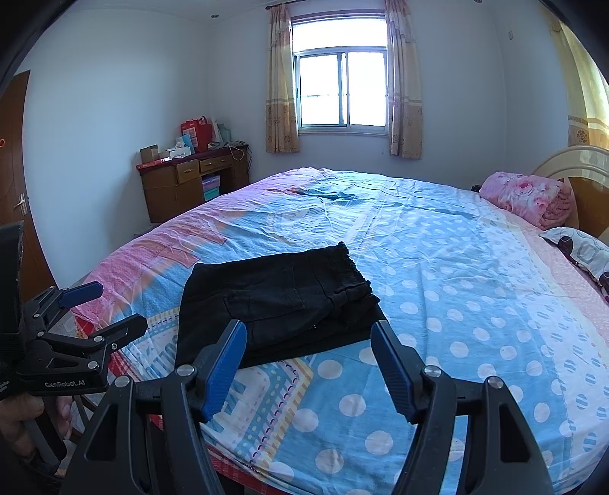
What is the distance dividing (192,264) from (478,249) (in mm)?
726

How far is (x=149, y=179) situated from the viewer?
170.7 cm

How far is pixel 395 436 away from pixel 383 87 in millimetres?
2569

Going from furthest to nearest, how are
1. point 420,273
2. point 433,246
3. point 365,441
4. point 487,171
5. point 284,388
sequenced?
point 487,171
point 433,246
point 420,273
point 284,388
point 365,441

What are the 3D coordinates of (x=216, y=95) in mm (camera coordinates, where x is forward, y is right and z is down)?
(2213, -1122, -2076)

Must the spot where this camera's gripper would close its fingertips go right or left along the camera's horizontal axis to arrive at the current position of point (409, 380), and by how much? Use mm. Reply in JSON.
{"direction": "right", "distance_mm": 37}

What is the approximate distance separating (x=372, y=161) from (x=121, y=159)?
2.414 metres

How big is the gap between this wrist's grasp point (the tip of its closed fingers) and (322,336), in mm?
180

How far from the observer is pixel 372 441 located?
0.628 feet

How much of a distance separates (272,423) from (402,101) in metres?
2.320

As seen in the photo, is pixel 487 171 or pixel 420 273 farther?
pixel 487 171

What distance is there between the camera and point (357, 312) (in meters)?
0.311

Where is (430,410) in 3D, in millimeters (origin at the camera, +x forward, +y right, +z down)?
(57, 40, 48)

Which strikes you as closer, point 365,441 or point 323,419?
point 365,441

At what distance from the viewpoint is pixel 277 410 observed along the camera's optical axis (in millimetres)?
233

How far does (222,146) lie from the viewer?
222.7 centimetres

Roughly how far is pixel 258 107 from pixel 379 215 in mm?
2291

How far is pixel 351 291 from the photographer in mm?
313

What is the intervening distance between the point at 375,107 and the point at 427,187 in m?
1.355

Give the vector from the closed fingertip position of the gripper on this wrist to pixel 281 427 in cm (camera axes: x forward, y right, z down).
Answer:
(8.7, -2.9, 15.0)

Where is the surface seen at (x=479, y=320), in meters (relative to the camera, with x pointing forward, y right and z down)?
(0.304, 0.289, 0.096)

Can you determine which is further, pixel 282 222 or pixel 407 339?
pixel 282 222

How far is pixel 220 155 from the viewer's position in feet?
6.787

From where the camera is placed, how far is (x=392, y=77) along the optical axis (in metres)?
1.553

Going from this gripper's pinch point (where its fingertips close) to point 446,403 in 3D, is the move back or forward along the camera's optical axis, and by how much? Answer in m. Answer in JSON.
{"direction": "back", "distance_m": 0.072}

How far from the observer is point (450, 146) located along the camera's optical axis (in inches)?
67.64

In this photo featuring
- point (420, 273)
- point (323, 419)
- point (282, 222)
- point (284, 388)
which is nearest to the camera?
point (323, 419)
